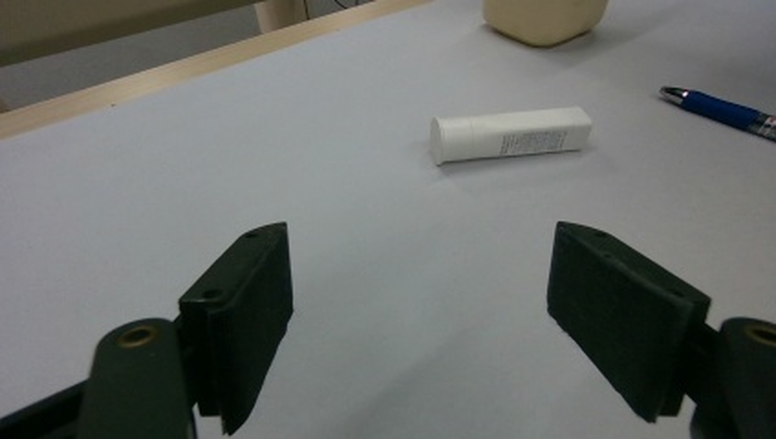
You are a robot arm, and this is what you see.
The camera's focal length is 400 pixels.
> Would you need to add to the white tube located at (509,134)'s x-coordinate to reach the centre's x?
No
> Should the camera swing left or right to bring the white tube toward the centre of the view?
Right
